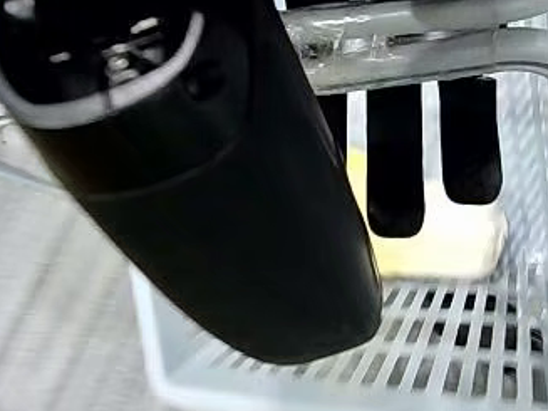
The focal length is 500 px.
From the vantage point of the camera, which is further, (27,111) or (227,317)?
(227,317)

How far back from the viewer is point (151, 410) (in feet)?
2.308

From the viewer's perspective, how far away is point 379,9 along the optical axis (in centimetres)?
8.1

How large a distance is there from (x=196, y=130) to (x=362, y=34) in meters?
0.046

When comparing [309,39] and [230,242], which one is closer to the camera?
[230,242]

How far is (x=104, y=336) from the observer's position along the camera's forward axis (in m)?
0.747

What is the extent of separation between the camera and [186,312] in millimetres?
73

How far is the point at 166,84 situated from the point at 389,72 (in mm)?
52

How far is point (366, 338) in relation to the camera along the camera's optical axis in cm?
8.9

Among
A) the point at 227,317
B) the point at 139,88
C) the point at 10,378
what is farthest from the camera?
the point at 10,378

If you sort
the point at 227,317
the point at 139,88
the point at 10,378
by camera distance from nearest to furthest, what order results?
the point at 139,88, the point at 227,317, the point at 10,378

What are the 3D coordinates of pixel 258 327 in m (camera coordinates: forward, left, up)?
(0.076, 0.002, -0.017)

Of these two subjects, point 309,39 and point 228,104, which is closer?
point 228,104

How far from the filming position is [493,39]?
0.083 metres

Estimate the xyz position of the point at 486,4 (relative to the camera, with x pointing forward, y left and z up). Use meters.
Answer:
(0.076, -0.035, 0.033)

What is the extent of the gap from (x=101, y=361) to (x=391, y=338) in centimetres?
51.6

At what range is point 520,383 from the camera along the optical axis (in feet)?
0.916

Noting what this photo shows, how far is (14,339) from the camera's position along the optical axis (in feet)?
2.653

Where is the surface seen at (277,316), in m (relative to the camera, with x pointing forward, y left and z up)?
(0.074, -0.001, -0.015)

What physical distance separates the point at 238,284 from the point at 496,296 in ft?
1.081

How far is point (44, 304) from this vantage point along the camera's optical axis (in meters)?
0.796

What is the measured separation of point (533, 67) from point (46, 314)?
809mm

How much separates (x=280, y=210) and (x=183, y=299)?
0.063ft
